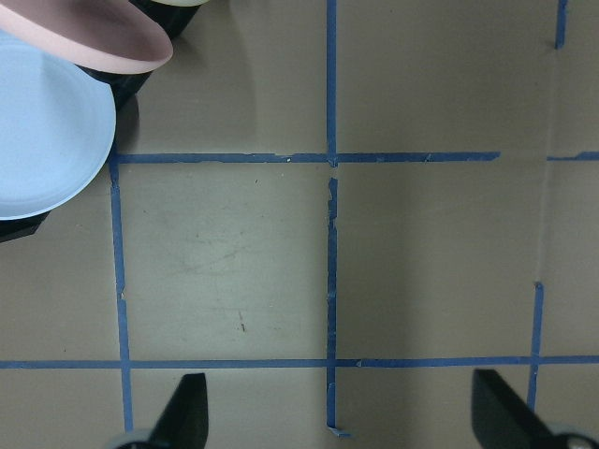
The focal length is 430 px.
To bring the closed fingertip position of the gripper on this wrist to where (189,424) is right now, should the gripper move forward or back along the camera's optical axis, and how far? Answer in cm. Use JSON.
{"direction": "back", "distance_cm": 3.5}

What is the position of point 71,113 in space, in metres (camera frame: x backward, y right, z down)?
(-0.450, -0.239, -0.117)

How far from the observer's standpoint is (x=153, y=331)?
504mm

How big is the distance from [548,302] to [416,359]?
16.7 cm

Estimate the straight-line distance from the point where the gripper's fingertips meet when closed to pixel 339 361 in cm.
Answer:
36.7

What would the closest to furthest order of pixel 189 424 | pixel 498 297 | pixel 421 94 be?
pixel 189 424
pixel 421 94
pixel 498 297

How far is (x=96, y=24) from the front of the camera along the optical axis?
376mm

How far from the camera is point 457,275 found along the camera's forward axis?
19.61 inches

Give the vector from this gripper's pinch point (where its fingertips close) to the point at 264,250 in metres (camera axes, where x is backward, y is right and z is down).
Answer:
(-0.332, -0.055, -0.030)

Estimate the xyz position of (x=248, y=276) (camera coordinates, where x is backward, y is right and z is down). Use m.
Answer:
(-0.496, -0.061, 0.057)

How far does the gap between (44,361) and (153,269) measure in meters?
0.173

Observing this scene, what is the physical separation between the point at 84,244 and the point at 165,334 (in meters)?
0.137

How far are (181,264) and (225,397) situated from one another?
16.8 centimetres

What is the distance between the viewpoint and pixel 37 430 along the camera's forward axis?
0.519 metres

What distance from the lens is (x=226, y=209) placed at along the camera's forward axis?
0.485m

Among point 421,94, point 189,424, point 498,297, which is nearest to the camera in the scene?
point 189,424

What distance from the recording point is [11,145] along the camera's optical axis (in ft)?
1.466

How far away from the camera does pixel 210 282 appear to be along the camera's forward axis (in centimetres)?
49.6

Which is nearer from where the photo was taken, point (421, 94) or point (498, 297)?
point (421, 94)

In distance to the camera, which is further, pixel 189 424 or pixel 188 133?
pixel 188 133

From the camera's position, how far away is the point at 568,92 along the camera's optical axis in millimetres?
469

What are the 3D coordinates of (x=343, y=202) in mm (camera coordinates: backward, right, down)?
(-485, 46, -27)

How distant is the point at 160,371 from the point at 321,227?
10.02 inches

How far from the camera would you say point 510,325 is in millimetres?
507

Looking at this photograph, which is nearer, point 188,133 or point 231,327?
point 188,133

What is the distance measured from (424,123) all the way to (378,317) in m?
0.225

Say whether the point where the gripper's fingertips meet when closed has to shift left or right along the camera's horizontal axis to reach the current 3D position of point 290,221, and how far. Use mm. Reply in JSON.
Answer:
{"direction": "left", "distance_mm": 25}
